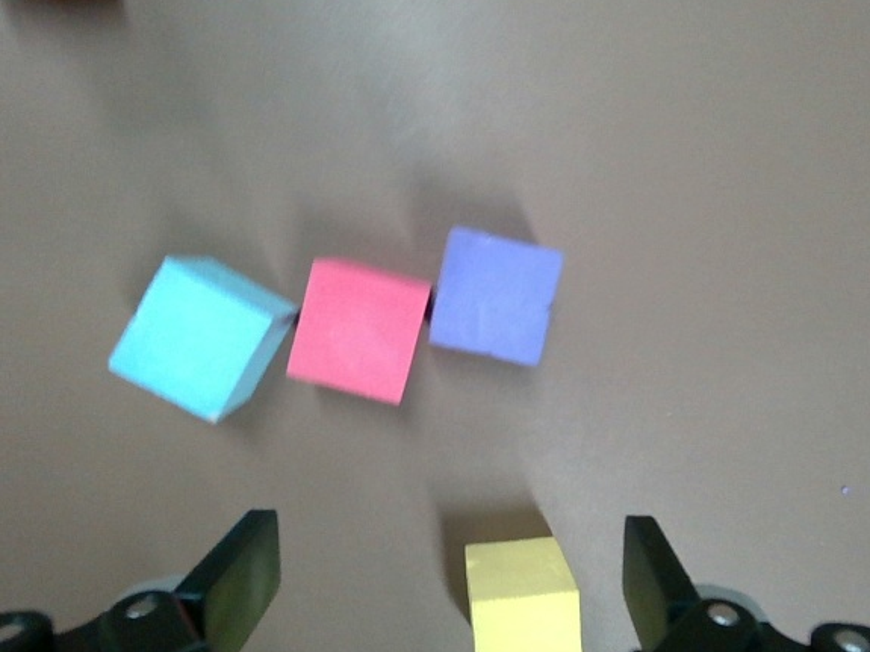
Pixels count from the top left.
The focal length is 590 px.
Prompt: Which sideways direction, left or right, would not bring the gripper nearer to the pink-red block at pixel column 359, row 329 as the camera sees it?
Response: right

Prompt: Which of the gripper's sides, right or left, faces away from the pink-red block at pixel column 359, row 329 from the wrist camera's view?
Response: right

Prompt: A point further along the ray from the light blue block at pixel column 198, row 338 past the purple block at pixel column 498, row 295 lies on which side of the purple block at pixel column 498, row 295, right or left?
Response: right

Prompt: If the yellow block at pixel column 525, row 613 and the light blue block at pixel column 198, row 338 are sorted by x with reverse=True, which ends up last, the yellow block at pixel column 525, row 613 or the light blue block at pixel column 198, row 338?
Response: the light blue block

